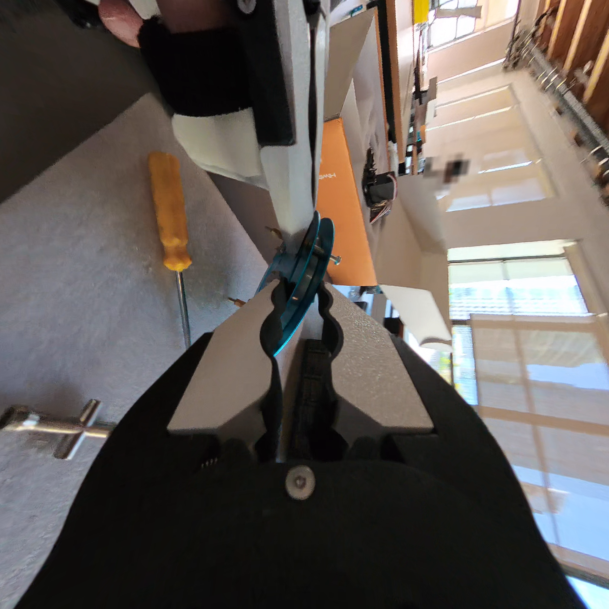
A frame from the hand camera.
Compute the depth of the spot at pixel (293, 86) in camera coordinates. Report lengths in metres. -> 0.083 m
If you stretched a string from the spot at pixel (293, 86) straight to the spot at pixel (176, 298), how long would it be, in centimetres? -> 14.6 cm
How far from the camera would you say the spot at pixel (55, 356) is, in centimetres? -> 12.0 cm
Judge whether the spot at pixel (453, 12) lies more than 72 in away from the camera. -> yes
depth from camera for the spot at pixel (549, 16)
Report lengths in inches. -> 194.9 in
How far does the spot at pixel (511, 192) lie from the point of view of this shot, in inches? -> 177.4 in
